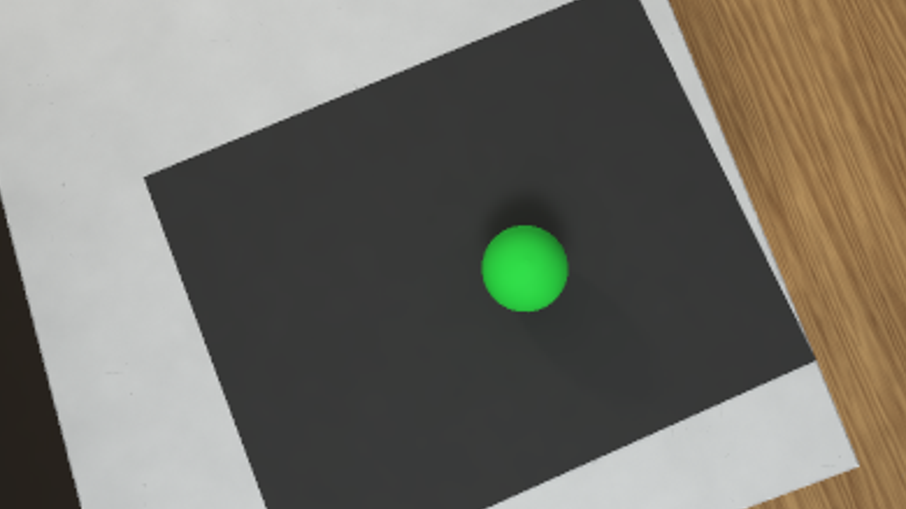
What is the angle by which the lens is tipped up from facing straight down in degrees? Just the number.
9
